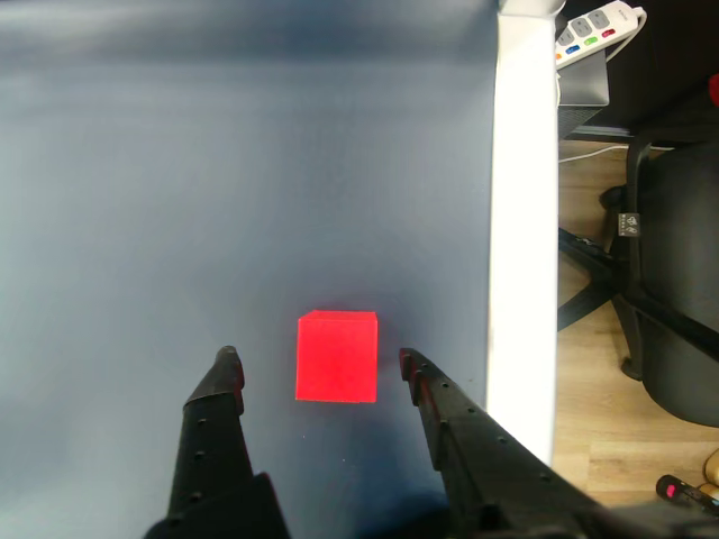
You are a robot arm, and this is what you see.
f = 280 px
Input: Estimate the camera's range to the point at (288,419). (Unit: cm)
Output: 16.3 centimetres.
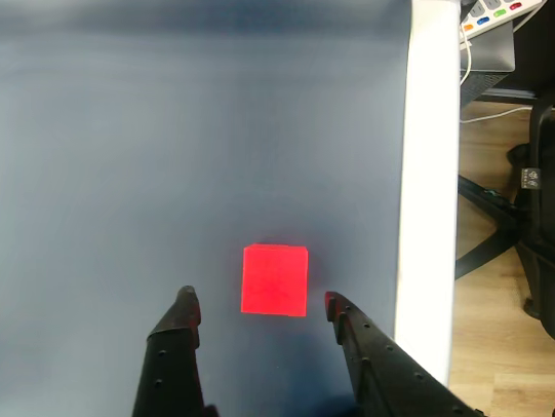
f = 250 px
Input: Estimate the camera's range to the point at (22,97). (Unit: cm)
Output: 19.7 centimetres.
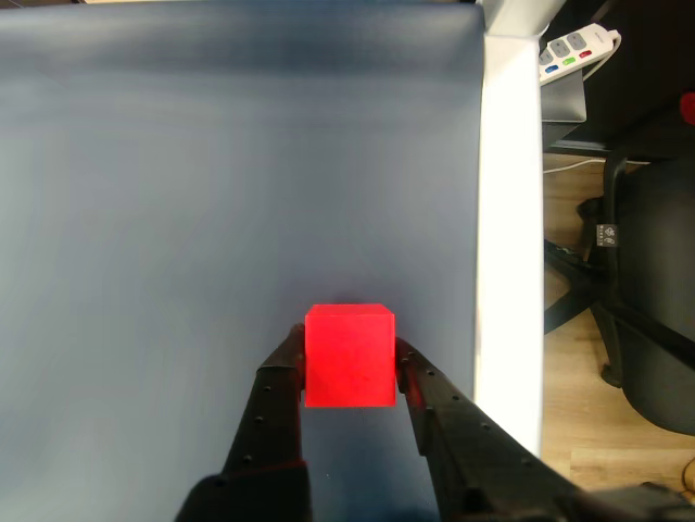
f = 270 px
Input: Estimate the camera's range to the point at (163,371). (Unit: cm)
Output: 16.3 centimetres.
